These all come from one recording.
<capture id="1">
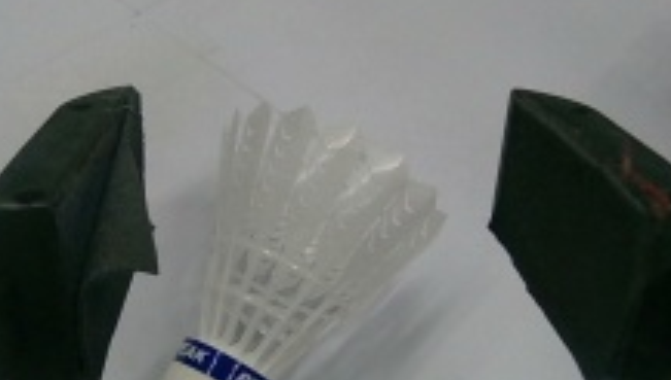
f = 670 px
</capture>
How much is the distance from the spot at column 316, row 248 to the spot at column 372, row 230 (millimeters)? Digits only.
14
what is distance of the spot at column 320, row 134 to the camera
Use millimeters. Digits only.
155
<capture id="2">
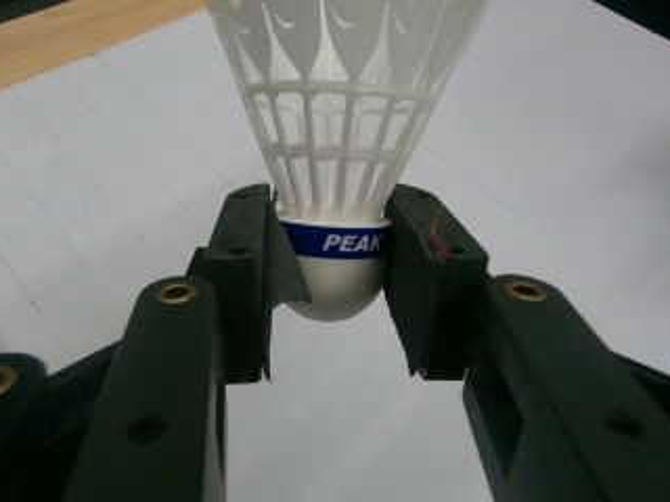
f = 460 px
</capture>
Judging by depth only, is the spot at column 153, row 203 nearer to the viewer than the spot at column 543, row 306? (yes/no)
No.
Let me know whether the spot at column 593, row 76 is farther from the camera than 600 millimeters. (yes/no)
No.
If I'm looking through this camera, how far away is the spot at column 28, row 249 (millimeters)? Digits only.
222
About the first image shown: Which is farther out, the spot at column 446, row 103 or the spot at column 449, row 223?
spot at column 446, row 103
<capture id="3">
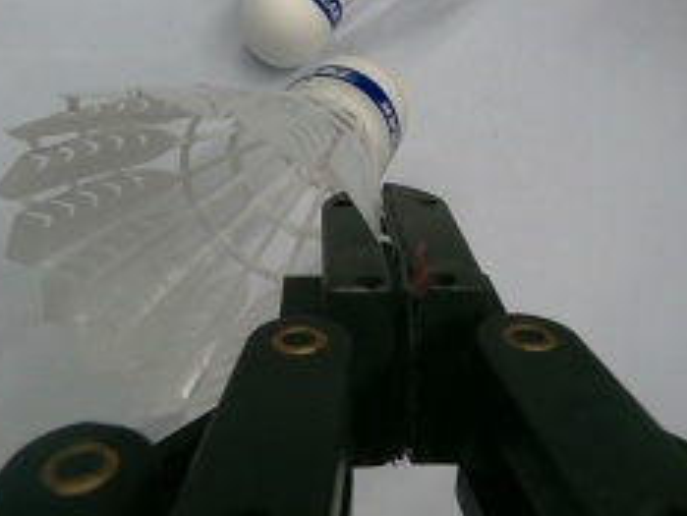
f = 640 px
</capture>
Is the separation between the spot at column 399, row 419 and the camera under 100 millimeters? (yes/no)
Yes.
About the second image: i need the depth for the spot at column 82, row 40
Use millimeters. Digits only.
334
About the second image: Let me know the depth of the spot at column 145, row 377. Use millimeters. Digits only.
57
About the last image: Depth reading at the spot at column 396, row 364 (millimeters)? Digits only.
84
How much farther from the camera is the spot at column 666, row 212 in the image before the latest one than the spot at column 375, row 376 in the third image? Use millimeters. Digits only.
222
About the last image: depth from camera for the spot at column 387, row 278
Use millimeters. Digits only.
90
